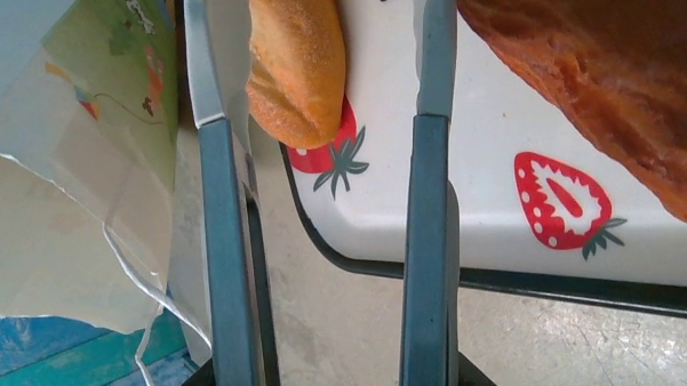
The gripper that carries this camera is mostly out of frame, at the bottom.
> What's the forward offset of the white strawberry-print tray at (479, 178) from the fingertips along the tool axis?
10.0 centimeters
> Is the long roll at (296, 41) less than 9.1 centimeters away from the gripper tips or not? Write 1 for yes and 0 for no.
0
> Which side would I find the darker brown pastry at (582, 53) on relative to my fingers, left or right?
right
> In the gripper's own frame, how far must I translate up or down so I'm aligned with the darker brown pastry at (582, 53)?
up: 6.0 centimeters
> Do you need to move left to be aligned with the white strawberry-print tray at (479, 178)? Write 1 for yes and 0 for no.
0
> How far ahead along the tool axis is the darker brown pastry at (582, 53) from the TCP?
4.0 centimeters
